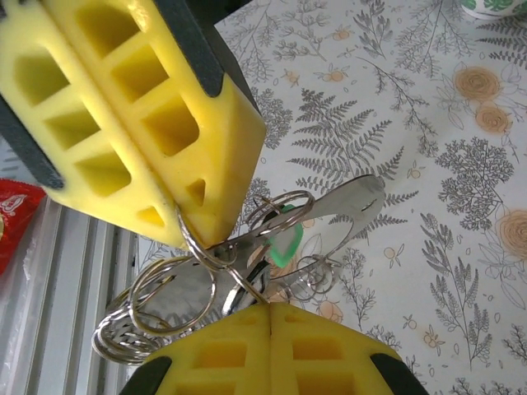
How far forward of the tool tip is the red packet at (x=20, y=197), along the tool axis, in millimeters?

181 millimeters

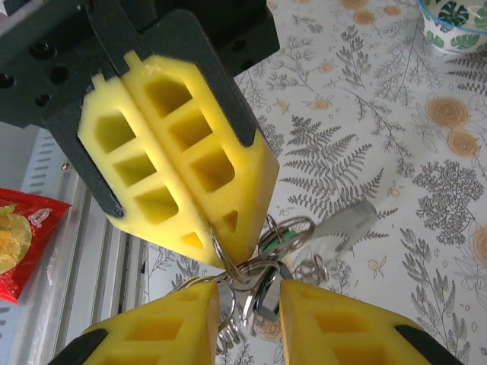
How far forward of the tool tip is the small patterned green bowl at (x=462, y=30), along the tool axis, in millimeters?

258 millimeters

